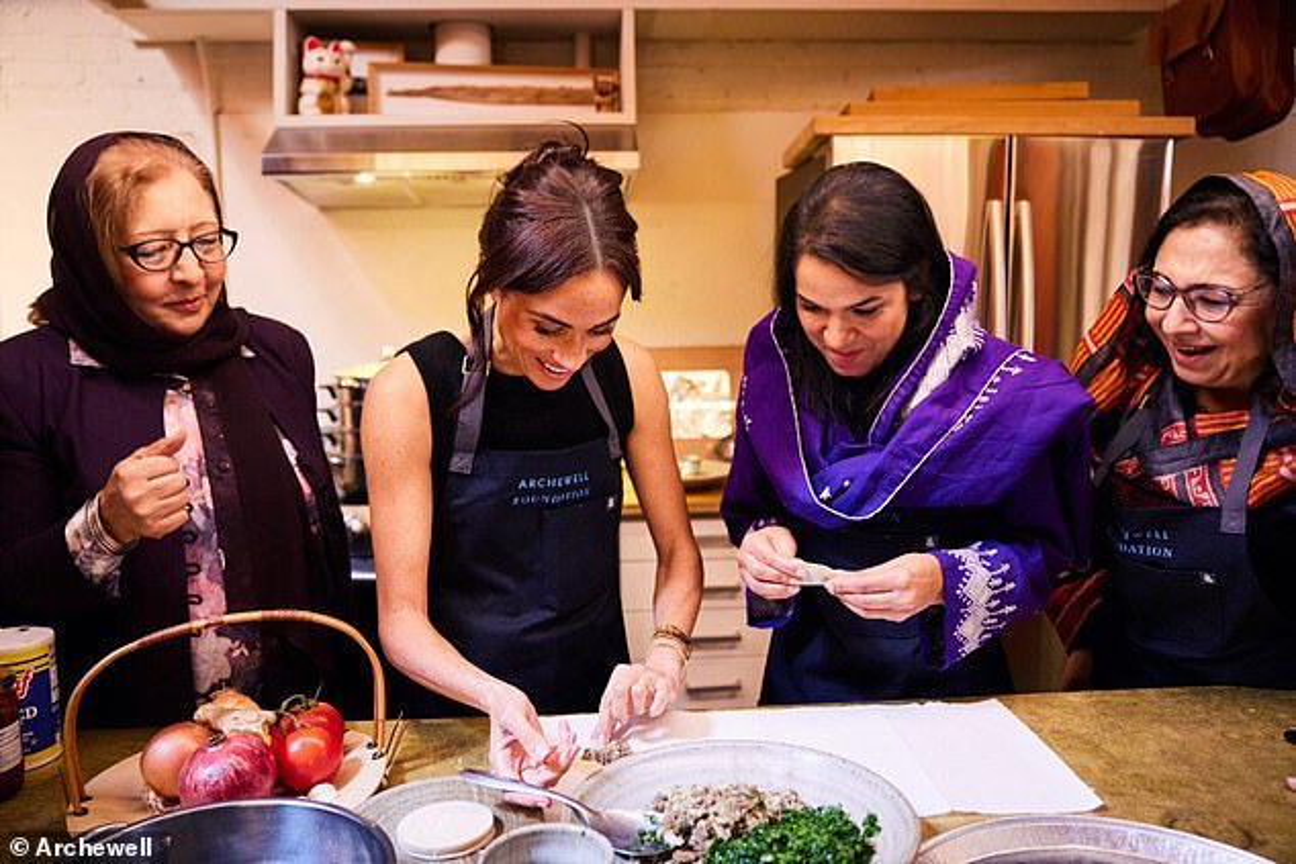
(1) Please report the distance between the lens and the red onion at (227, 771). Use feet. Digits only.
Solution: 3.9
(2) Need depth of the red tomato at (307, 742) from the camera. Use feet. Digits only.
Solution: 4.1
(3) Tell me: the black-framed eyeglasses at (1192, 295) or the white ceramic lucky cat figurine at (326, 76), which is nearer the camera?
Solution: black-framed eyeglasses
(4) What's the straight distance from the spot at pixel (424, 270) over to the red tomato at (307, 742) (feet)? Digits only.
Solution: 6.2
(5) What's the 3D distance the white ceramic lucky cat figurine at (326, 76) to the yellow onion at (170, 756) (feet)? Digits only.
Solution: 5.5
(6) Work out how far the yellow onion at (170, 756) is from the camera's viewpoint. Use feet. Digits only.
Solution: 4.0
